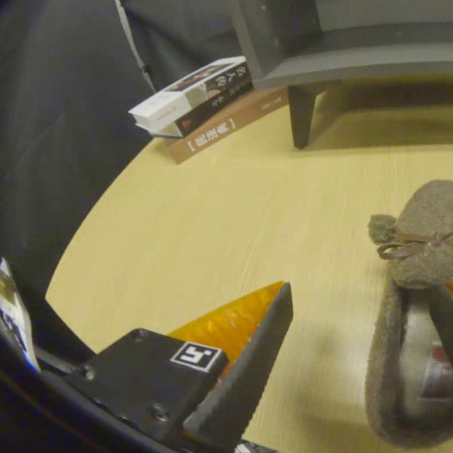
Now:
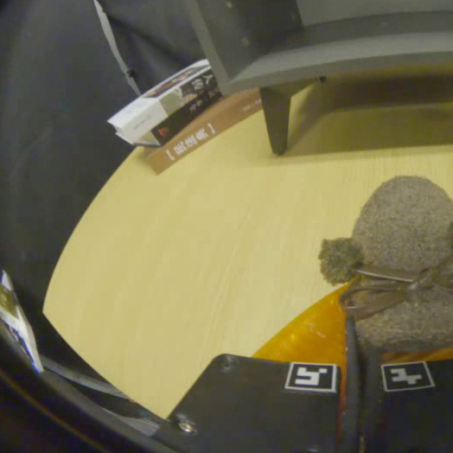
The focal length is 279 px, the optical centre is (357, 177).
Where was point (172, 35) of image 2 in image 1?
[189, 32]
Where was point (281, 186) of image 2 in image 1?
[303, 177]
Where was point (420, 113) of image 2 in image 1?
[430, 116]
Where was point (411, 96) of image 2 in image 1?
[422, 100]
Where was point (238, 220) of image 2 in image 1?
[261, 207]
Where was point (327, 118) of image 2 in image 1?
[343, 118]
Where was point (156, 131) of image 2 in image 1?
[179, 123]
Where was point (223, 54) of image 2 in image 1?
[259, 53]
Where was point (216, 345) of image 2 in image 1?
hidden
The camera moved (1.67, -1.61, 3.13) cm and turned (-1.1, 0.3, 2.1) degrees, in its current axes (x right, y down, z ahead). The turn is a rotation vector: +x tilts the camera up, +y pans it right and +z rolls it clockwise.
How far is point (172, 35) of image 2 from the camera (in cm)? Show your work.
Same point in image 1: (189, 32)
Lens distortion: too large to triangulate
Estimated depth ≈ 56.1 cm
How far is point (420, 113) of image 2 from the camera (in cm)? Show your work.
Same point in image 1: (430, 116)
Lens distortion: too large to triangulate
Estimated depth ≈ 36.3 cm
